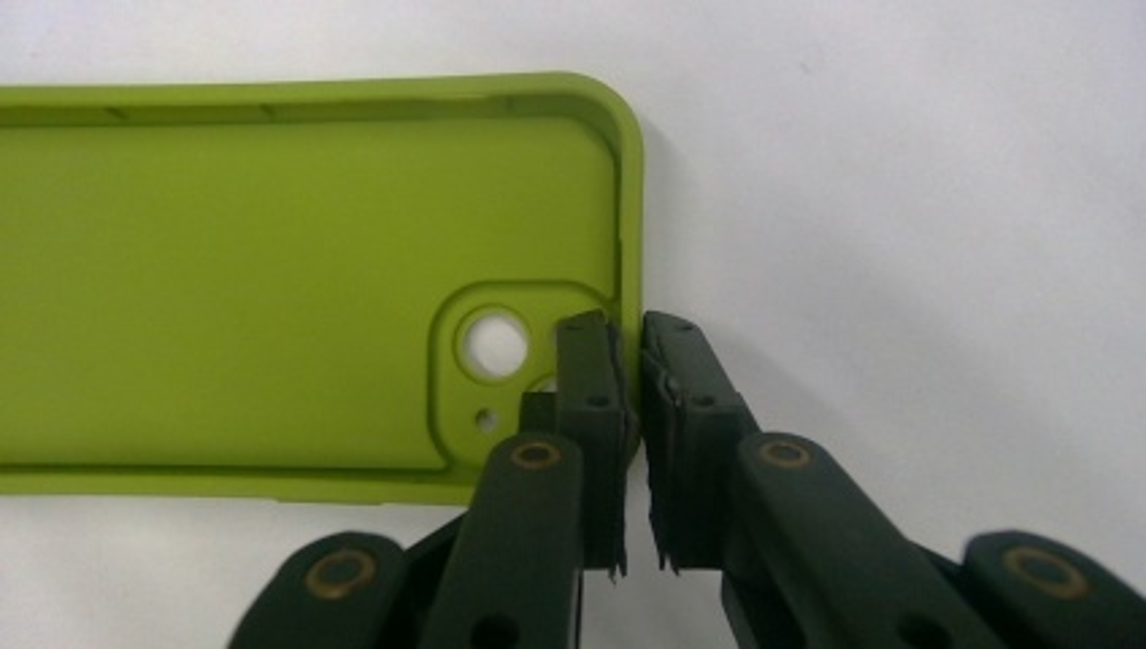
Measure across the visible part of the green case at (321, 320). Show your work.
Actual size ≈ 6.8 cm
Endpoints: (321, 85), (321, 498)
Apparent size = 498 - 85 = 413 px
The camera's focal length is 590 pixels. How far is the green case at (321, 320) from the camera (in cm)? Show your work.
Depth = focal length · actual size / apparent size = 590 · 6.8 / 413 = 9.7 cm
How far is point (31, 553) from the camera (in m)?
0.12
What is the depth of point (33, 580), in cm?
11.7
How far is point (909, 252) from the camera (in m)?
0.12
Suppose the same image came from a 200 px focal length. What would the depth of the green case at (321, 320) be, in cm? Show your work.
Depth = focal length · actual size / apparent size = 200 · 6.8 / 413 = 3.3 cm
